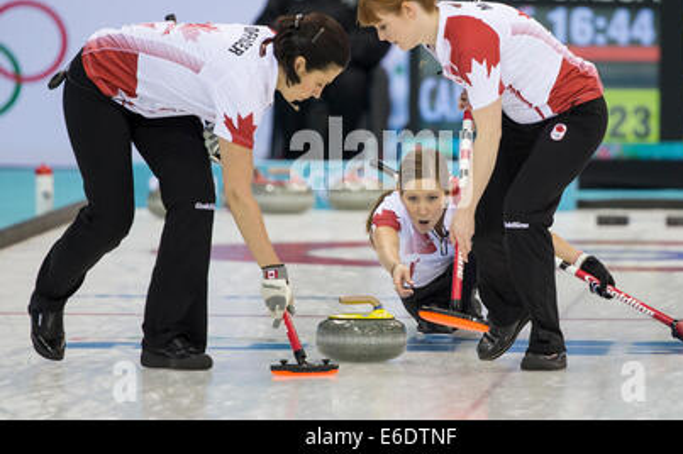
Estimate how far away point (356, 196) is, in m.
18.66
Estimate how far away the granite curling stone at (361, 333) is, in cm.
788.7
